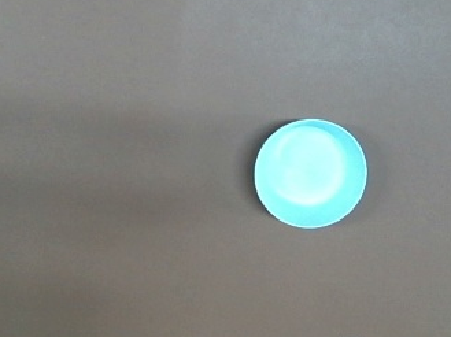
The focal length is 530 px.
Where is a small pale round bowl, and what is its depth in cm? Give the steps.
Location: (310, 171)
Edges: (255, 173), (366, 173)
Apparent size = 366 - 255 = 111 px
True size ≈ 12.0 cm
Depth = focal length · true size / apparent size = 530 · 12.0 / 111 = 57.3 cm
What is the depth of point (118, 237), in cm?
63.3
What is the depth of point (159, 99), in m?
0.601
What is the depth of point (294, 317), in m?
0.639
